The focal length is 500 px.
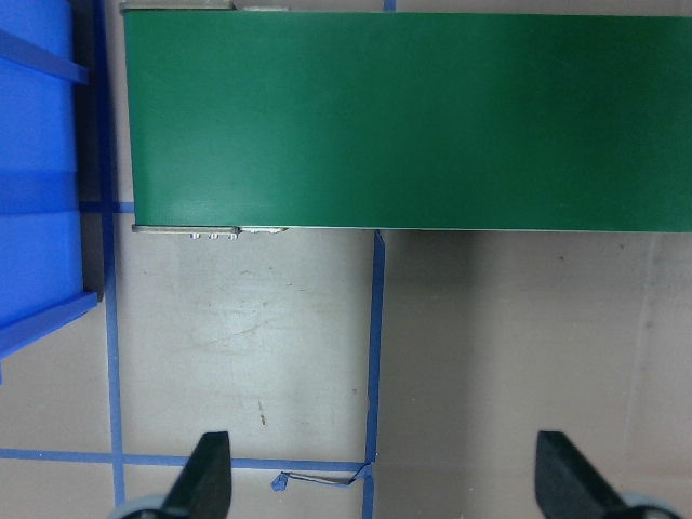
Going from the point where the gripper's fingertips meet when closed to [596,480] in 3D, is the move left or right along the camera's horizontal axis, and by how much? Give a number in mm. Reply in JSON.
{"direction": "right", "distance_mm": 45}

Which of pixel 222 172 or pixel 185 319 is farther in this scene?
pixel 185 319

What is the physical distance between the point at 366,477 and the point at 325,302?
6.90 inches

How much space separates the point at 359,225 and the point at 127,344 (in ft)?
0.828

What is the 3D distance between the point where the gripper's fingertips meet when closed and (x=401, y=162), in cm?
24.4

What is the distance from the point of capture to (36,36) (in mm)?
359

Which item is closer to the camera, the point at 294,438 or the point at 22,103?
the point at 22,103

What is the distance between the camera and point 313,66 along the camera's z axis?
1.168ft

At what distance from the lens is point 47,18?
37.1 cm

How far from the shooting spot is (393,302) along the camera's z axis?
45.2 cm

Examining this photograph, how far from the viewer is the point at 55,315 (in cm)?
38.7

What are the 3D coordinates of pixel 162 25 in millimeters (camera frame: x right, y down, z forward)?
(-130, -165, 350)

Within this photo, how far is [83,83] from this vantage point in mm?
411

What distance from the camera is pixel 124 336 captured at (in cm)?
46.0

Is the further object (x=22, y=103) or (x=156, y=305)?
(x=156, y=305)

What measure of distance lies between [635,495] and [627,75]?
387 millimetres

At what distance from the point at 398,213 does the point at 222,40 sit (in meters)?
0.175

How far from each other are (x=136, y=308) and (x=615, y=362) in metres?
0.440

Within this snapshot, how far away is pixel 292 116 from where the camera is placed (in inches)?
14.23

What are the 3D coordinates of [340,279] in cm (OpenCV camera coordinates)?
(-0.8, 1.6, 44.9)

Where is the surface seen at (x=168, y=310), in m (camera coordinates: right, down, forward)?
(-0.164, 0.045, 0.455)

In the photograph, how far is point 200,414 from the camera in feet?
1.545

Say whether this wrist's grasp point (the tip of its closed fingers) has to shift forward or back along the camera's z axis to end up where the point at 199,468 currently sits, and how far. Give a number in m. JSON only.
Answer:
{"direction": "back", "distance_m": 0.038}

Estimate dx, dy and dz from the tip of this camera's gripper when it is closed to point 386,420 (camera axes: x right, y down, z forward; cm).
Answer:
(2.3, 9.1, 31.0)

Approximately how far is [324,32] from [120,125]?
19.9 cm
